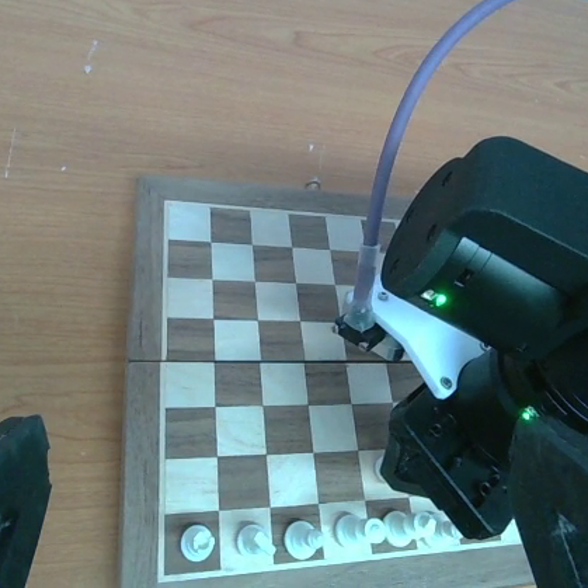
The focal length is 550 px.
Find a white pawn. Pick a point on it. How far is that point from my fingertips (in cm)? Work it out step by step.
Where the fingertips would meet: pixel (281, 451), depth ≈ 9.5 cm
White pawn: pixel (305, 539), depth ≈ 31.2 cm
Ahead = object depth - fingertip depth = 31.2 - 9.5 = 21.7 cm
Right of the fingertips ≈ 1.5 cm
Down from the fingertips ≈ 12.9 cm
Total distance = √(ahead² + right² + down²) = √(21.7² + 1.5² + 12.9²) = 25.3 cm
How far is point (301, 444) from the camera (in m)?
0.345
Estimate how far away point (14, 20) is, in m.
0.475
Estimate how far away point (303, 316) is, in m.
0.388
